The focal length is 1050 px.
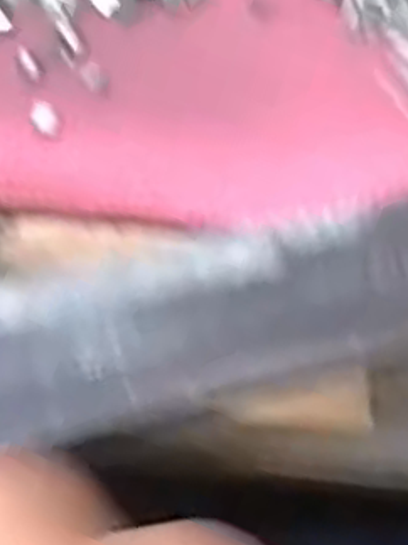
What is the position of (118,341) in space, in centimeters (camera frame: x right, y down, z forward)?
(-1.5, 1.2, 18.7)

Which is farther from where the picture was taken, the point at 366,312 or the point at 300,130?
the point at 300,130

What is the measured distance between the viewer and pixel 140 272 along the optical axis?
0.628ft

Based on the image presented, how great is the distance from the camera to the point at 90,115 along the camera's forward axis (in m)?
0.297

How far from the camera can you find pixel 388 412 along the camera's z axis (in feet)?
0.961

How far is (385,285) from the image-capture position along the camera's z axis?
0.200 meters

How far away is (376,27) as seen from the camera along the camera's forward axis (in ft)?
1.002

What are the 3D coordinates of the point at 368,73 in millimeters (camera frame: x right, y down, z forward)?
(47, -57, 304)

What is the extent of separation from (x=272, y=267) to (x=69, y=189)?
0.112 m

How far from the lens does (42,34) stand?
0.301m

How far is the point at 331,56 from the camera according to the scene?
304 millimetres

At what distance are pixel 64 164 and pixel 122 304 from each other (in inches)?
4.54

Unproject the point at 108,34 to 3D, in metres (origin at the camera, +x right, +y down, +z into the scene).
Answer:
(-0.028, -0.069, 0.303)

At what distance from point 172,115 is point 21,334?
0.128m

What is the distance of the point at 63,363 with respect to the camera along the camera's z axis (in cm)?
18.5

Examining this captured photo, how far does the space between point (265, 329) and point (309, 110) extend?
0.124 m

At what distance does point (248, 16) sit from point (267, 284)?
134 millimetres

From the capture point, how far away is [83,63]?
0.979 feet

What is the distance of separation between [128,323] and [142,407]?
0.015 metres
